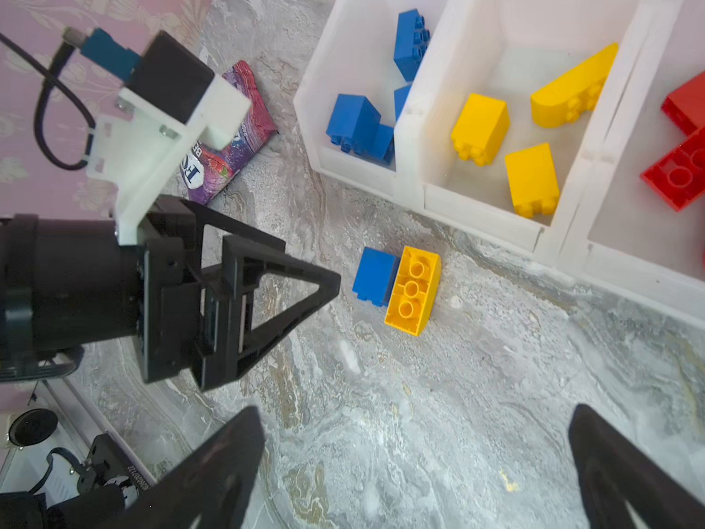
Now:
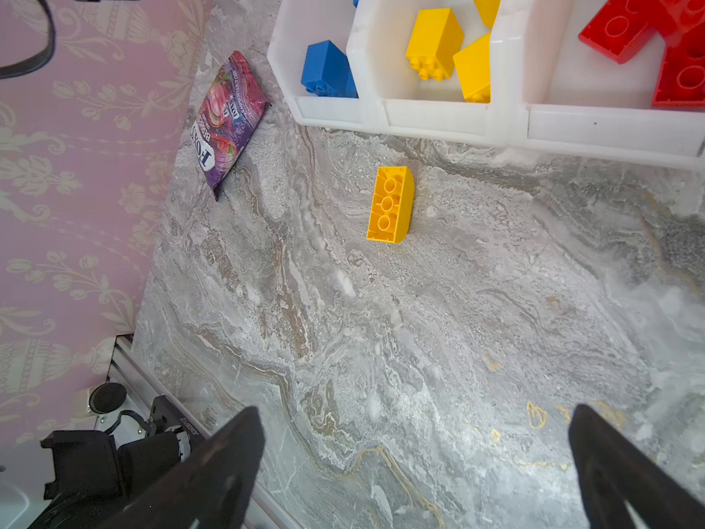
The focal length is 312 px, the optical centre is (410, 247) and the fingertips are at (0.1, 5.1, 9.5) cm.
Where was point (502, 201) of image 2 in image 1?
[535, 312]
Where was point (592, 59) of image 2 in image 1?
[642, 194]
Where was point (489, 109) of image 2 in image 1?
[546, 233]
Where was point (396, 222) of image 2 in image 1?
[421, 312]
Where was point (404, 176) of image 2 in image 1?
[433, 263]
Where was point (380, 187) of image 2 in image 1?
[405, 268]
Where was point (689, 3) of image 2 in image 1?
out of view
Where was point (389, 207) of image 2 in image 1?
[414, 293]
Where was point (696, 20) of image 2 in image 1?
out of view
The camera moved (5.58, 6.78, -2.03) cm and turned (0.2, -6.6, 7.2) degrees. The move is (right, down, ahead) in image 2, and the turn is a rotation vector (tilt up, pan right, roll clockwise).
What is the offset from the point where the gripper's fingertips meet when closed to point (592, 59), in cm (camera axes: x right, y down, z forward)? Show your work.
Match in image 1: (642, 194)
Lens distortion: small
With the camera's turn undone = (642, 194) rotated by (-0.2, 6.6, -7.2) degrees = (693, 156)
Disparity in x = 693 - 592 = 101 px
Pixels from centre = 693 - 410 = 283 px
Depth = (focal length × move right - pixels from centre × move ahead) / disparity = (312 × 5.58 - 283 × (-2.03)) / 101 = (1740.96 - (-574.49)) / 101 = 2315.45 / 101 = 22.9 cm
Right of the camera ≈ 13.3 cm
Down from the camera ≈ -12.8 cm
From the fingertips = (right, down, depth) - fingertips = (13.3, -12.8, 22.9) - (0.1, 5.1, 9.5) = (13.2, -17.9, 13.4) cm
Between the fingers? no
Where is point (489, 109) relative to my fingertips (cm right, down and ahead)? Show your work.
Match in image 1: (546, 233)
Lens distortion: small, but non-square pixels can throw off triangulation
Depth by eye ≈ 21.2 cm
Right of the camera ≈ 5.4 cm
Down from the camera ≈ -8.7 cm
From the fingertips = (right, down, depth) - fingertips = (5.4, -8.7, 21.2) - (0.1, 5.1, 9.5) = (5.3, -13.8, 11.7) cm
Between the fingers? no
